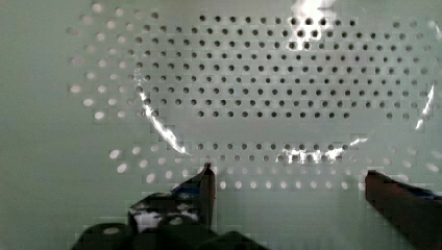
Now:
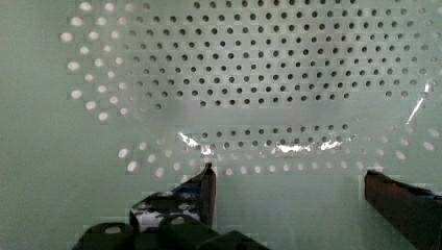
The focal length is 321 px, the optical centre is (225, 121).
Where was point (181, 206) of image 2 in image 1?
on the gripper
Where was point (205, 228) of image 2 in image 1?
on the gripper
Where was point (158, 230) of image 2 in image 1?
on the gripper
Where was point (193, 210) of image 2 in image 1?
on the gripper
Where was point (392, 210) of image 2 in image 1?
on the gripper
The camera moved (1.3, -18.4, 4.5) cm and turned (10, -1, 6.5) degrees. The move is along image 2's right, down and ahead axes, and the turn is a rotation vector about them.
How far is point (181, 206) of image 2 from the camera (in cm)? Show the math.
Match in image 1: it moves with the camera, so can't triangulate
Depth by eye ≈ 11.5 cm
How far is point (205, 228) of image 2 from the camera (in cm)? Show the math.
Match in image 1: it moves with the camera, so can't triangulate
Depth by eye ≈ 10.0 cm
